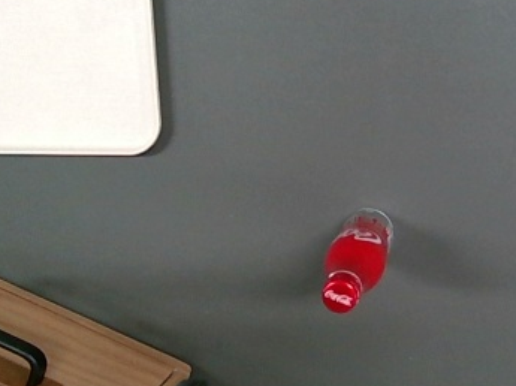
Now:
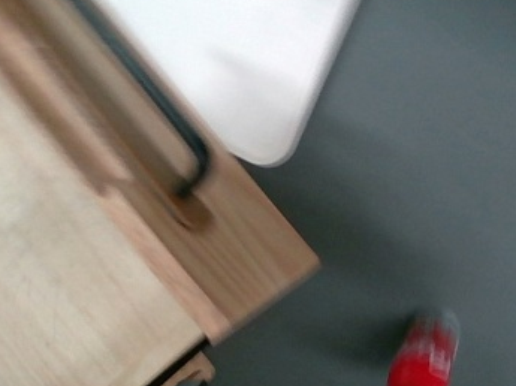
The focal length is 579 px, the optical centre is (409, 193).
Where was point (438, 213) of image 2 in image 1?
[317, 122]
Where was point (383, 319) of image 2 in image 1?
[315, 243]
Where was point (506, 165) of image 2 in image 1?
[354, 50]
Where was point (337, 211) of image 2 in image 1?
[227, 164]
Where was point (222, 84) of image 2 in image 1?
[67, 96]
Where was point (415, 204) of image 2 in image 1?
[292, 124]
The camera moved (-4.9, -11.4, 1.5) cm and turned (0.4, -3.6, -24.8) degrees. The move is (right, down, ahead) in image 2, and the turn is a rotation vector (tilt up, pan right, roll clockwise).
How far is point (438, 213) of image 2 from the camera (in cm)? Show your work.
Same point in image 1: (317, 122)
Lens distortion: small
Corrected for the turn = (317, 122) rotated by (-0.4, 3.6, 24.8) degrees = (390, 102)
Parallax in y = 102 - 213 = -111 px
Pixels from centre = 102 - 193 = -91 px
Depth = (focal length × move down - pixels from centre × move ahead) / parallax = (579 × (-11.4) - (-91) × 1.5) / (-111) = (-6600.6 - (-136.5)) / (-111) = -6464.1 / (-111) = 58.2 cm
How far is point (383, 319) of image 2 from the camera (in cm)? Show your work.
Same point in image 1: (315, 243)
Lens distortion: small
Corrected for the turn = (315, 243) rotated by (-0.4, 3.6, 24.8) degrees = (338, 211)
Parallax in y = 211 - 319 = -108 px
Pixels from centre = 211 - 193 = 18 px
Depth = (focal length × move down - pixels from centre × move ahead) / parallax = (579 × (-11.4) - 18 × 1.5) / (-108) = (-6600.6 - 27) / (-108) = -6627.6 / (-108) = 61.4 cm
